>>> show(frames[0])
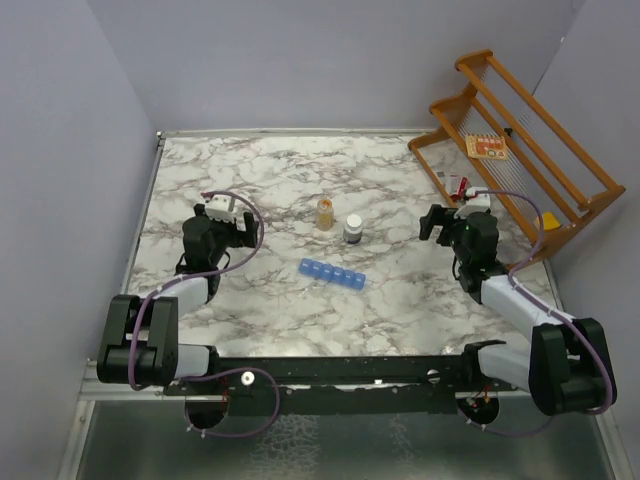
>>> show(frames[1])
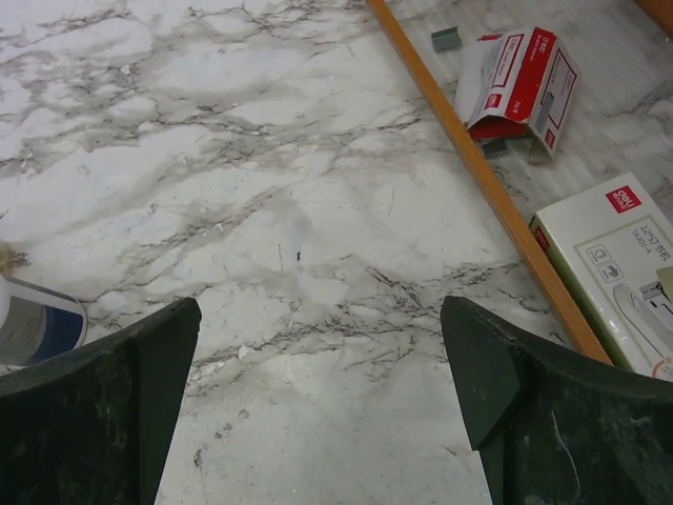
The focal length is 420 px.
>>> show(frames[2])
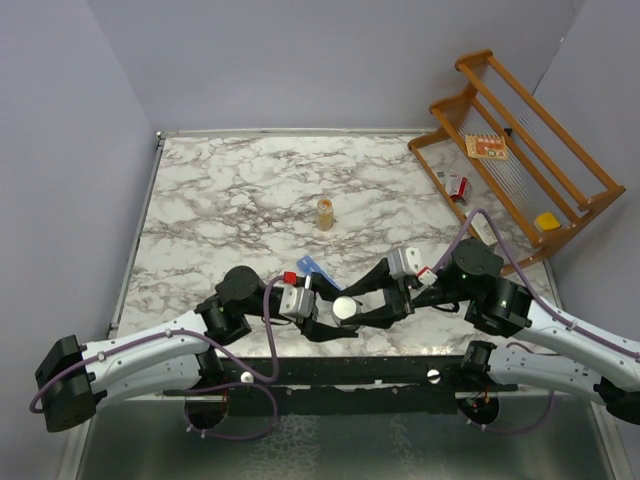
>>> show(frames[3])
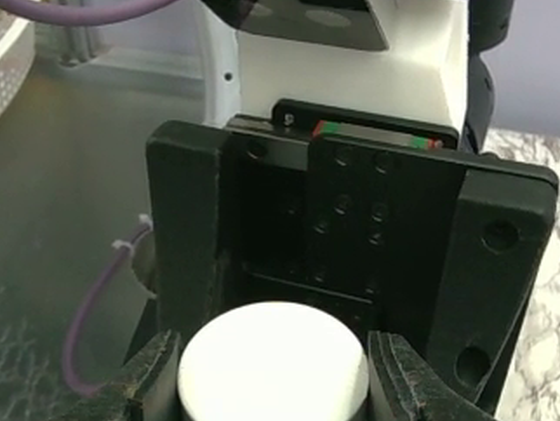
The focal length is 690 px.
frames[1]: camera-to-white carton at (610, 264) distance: 0.205 meters.
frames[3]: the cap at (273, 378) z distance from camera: 0.131 meters.
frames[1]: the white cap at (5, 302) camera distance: 0.224 meters.
